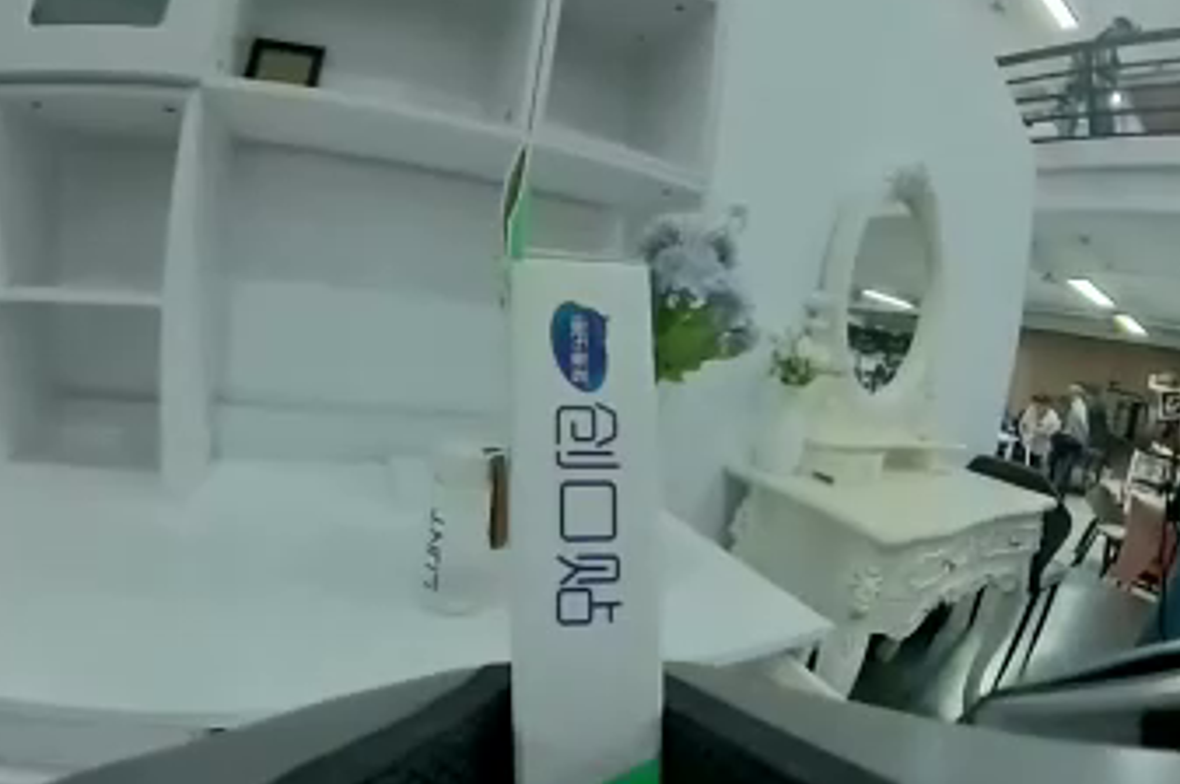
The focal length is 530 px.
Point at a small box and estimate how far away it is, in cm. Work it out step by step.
Location: (582, 320)
Endpoints: (509, 591), (660, 591)
Span in pixels = 660 - 509 = 151 px
Physical span ≈ 2.6 cm
Distance = focal length * physical span / span in pixels = 530 * 2.6 / 151 = 9.1 cm
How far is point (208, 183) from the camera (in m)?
0.59
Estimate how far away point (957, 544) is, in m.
0.97
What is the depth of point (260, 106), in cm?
56.0
